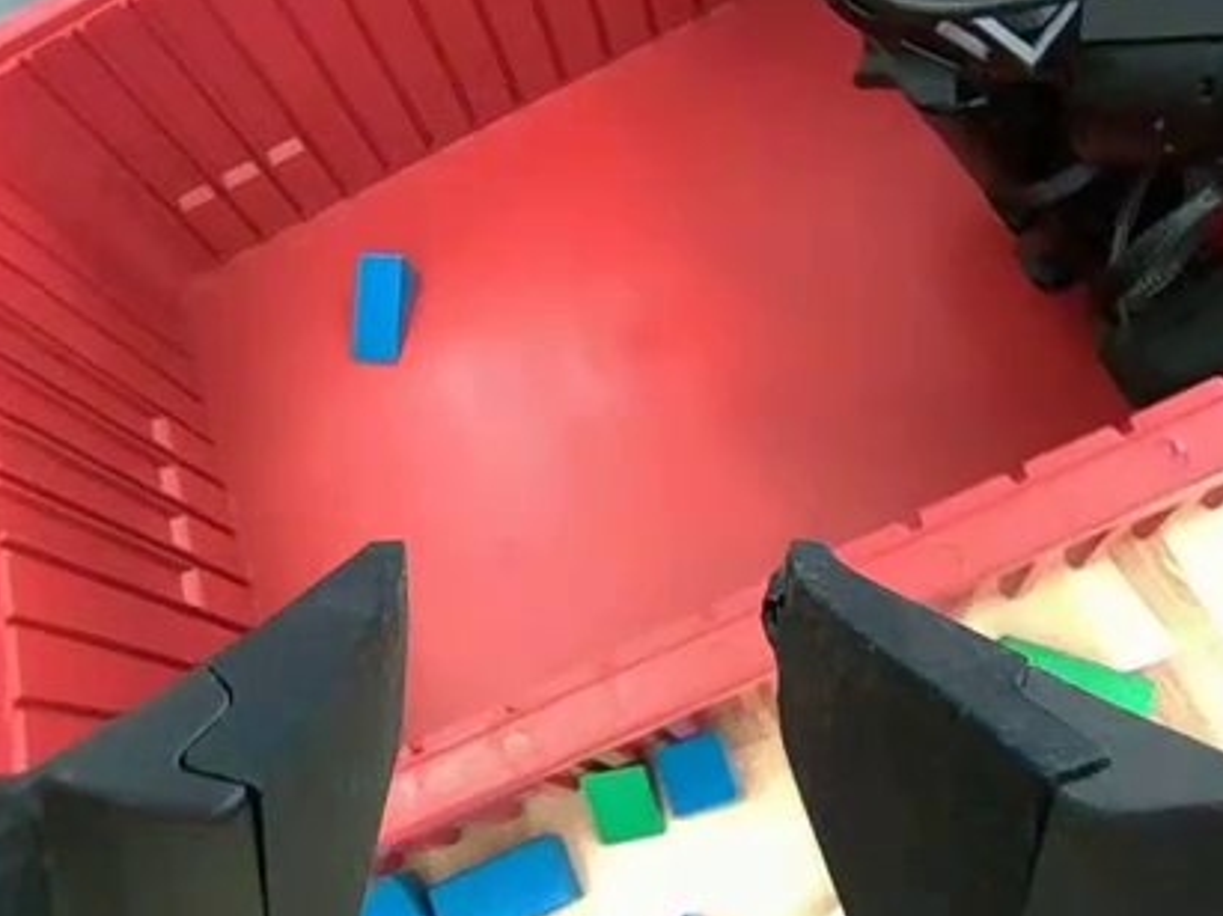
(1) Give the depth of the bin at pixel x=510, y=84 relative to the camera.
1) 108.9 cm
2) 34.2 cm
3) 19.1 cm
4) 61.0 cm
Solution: 4)
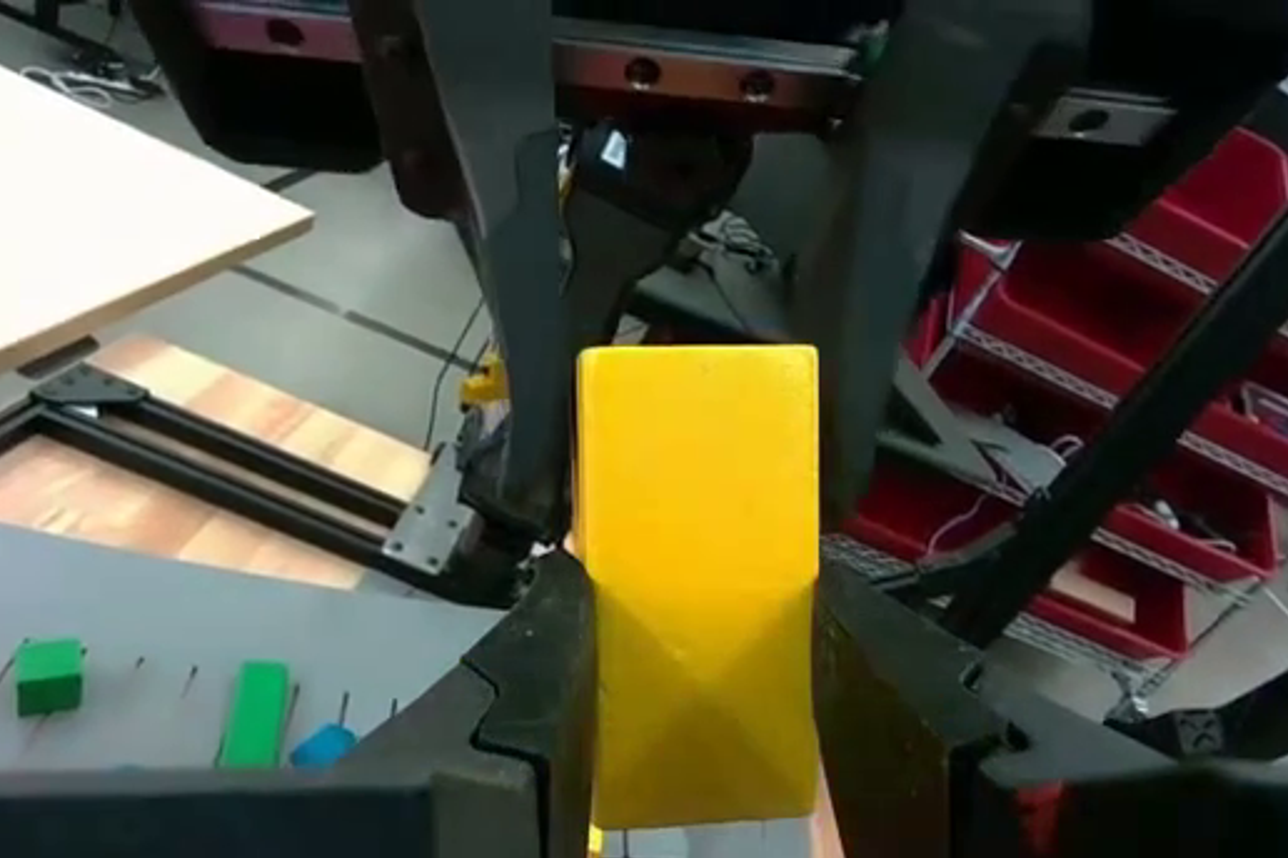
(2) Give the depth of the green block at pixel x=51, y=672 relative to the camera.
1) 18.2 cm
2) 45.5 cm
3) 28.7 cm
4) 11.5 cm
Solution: 2)
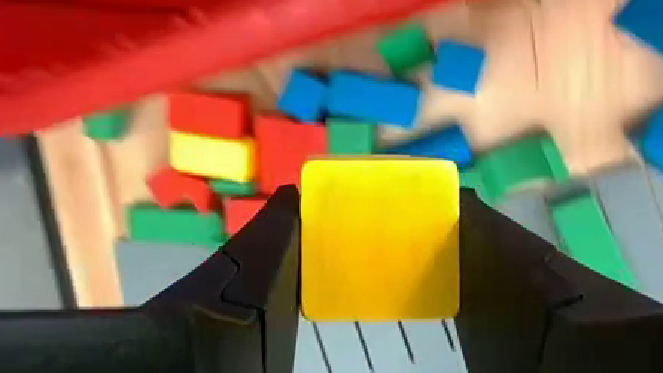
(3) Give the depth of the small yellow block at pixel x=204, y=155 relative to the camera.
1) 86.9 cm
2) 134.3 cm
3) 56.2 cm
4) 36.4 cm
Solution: 4)
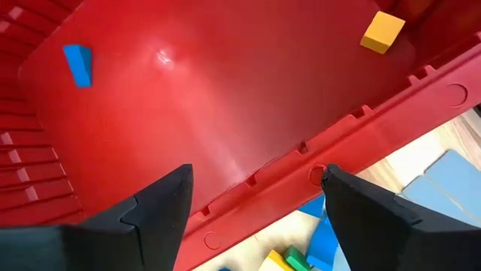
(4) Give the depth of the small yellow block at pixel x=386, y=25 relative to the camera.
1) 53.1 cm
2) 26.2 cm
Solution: 2)
